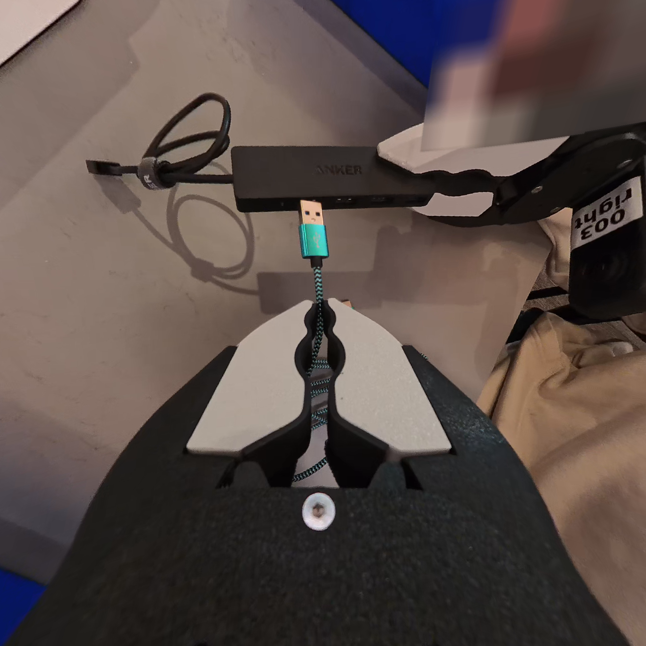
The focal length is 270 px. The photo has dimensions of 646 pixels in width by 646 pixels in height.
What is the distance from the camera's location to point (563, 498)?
1.014 ft

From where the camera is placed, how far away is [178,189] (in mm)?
225

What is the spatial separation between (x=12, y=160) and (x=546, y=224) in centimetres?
49.0

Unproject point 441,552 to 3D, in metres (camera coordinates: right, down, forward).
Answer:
(0.019, 0.037, 0.044)

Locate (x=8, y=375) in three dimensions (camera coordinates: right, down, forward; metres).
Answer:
(-0.218, 0.037, 0.188)

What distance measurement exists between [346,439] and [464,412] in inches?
1.27

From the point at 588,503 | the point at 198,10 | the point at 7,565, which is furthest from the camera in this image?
the point at 588,503

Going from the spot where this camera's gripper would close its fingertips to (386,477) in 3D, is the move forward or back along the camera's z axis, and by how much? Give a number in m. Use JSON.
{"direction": "back", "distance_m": 0.086}

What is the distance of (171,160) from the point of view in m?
0.226

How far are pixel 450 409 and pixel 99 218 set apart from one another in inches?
10.58

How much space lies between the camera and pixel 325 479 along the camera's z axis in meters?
0.233

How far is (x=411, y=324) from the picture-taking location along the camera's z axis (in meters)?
0.265

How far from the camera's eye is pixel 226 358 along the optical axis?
9.0 centimetres

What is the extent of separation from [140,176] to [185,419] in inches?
6.20

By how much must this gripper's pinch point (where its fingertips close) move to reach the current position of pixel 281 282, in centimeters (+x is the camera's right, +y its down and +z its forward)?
(-3.5, -2.6, 9.5)

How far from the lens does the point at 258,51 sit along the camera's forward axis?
25.2 centimetres

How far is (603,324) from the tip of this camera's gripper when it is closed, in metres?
0.581

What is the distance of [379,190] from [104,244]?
209mm

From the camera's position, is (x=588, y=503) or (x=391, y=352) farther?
(x=588, y=503)

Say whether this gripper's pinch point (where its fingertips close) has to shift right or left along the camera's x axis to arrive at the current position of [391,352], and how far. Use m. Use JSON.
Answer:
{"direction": "right", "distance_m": 0.025}

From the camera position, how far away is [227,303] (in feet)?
0.743

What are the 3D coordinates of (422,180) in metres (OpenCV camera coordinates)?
(0.055, -0.078, 0.150)

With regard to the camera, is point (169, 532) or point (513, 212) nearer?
point (169, 532)

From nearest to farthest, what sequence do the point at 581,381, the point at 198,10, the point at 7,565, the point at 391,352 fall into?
the point at 391,352
the point at 7,565
the point at 198,10
the point at 581,381

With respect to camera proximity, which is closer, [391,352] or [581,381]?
[391,352]

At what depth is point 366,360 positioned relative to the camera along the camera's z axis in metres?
0.089

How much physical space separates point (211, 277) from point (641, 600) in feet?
1.532
